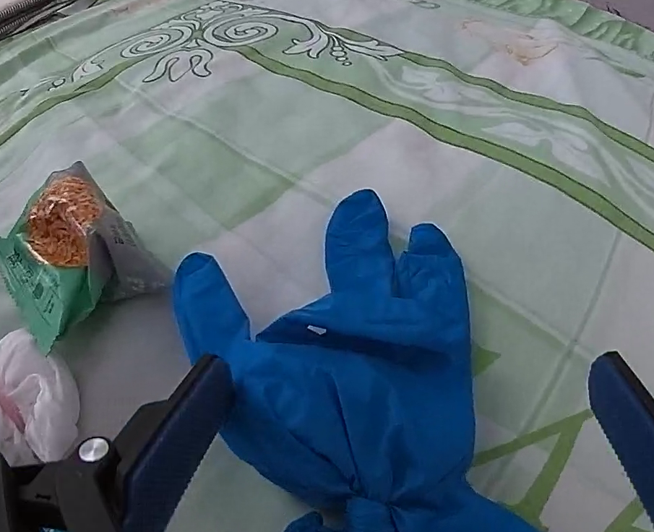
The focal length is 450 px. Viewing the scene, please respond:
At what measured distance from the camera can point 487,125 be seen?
0.246 meters

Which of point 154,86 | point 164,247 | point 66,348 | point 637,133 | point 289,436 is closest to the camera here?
point 289,436

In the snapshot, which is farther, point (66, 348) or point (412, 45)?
point (412, 45)

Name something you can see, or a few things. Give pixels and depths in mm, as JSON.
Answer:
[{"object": "green snack wrapper", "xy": [63, 259], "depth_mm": 143}, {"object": "knotted blue glove", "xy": [366, 397], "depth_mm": 117}]

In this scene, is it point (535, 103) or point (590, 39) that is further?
point (590, 39)

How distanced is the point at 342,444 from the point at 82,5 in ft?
2.189

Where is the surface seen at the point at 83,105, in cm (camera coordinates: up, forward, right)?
(11.5, 28.8, -19.3)

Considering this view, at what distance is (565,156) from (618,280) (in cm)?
8.9

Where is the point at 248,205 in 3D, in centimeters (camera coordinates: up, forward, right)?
(2.8, 20.7, -3.7)

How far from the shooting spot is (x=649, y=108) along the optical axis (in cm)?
26.0

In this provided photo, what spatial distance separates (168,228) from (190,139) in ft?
0.248

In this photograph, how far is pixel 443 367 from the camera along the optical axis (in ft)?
0.436

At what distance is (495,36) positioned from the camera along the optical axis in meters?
0.355

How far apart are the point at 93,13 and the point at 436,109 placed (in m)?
0.490

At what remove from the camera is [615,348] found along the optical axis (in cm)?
14.8

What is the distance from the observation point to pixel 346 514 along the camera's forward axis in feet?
0.347

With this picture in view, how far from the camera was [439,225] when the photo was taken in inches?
7.58

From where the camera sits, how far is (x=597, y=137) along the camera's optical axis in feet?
0.763
